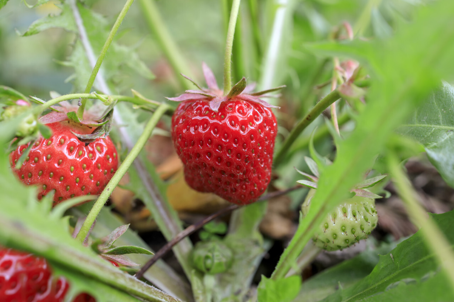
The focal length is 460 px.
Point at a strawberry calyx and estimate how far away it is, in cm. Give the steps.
Position in the image: (219, 93)
Opposite edges: (166, 97), (284, 86)
Apparent size = √((284 − 166)² + (97 − 86)²) = 119 px
True size ≈ 3.5 cm
Distance = focal length × true size ÷ apparent size = 460 × 3.5 ÷ 119 = 13.5 cm
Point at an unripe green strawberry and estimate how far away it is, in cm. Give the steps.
Position in the image: (344, 222)
Opposite edges: (315, 233), (376, 212)
Apparent size = √((376 − 315)² + (233 − 212)²) = 65 px
True size ≈ 1.8 cm
Distance = focal length × true size ÷ apparent size = 460 × 1.8 ÷ 65 = 12.7 cm
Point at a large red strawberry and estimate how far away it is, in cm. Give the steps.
Position in the image: (225, 140)
Opposite edges: (203, 66), (248, 203)
Apparent size = √((248 − 203)² + (203 − 66)²) = 144 px
True size ≈ 4.2 cm
Distance = focal length × true size ÷ apparent size = 460 × 4.2 ÷ 144 = 13.4 cm
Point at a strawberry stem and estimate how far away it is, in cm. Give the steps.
Position in the image: (121, 170)
Opposite edges: (77, 238), (164, 103)
Apparent size = √((164 − 77)² + (238 − 103)²) = 161 px
True size ≈ 4.3 cm
Distance = focal length × true size ÷ apparent size = 460 × 4.3 ÷ 161 = 12.3 cm
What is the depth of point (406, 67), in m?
0.087
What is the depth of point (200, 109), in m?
0.131
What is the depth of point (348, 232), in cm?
12.8
